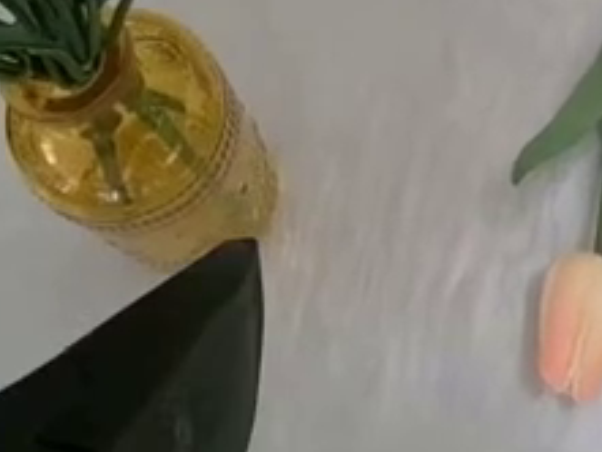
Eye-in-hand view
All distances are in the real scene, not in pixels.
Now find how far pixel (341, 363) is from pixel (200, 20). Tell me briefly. Just about 14.6 centimetres.
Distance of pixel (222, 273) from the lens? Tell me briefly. The camera is 9.5 centimetres from pixel (222, 273).
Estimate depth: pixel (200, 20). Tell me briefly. Estimated at 35.0 centimetres.
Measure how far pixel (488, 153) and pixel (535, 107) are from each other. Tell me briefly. ~2.5 centimetres
